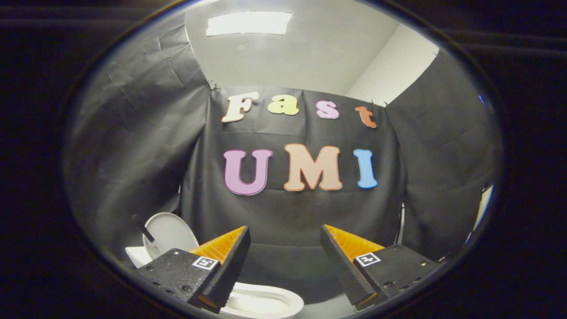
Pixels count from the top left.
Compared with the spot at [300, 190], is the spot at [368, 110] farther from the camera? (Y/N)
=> Y
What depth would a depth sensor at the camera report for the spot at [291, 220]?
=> Depth: 65.0 centimeters.
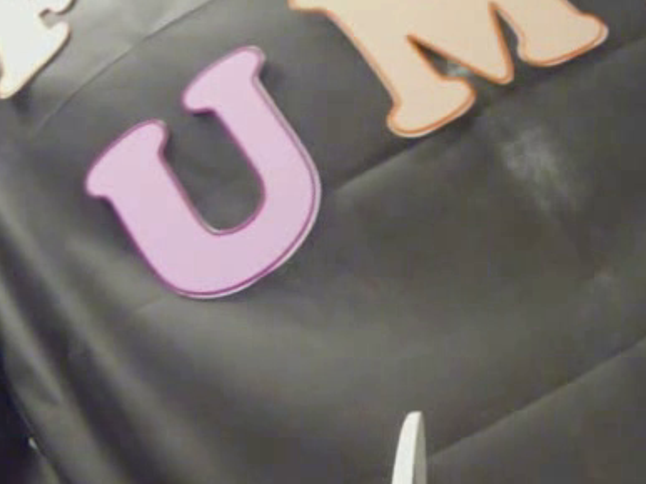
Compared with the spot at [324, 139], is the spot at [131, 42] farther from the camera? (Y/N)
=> Y
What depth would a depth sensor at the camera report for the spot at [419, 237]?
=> Depth: 57.3 centimeters.
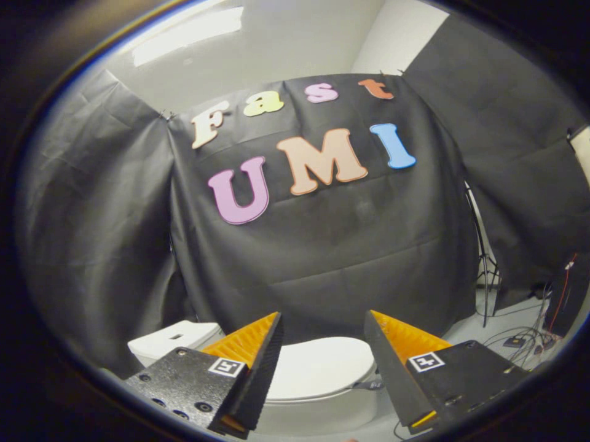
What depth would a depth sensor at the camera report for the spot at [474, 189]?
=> Depth: 63.8 centimeters.
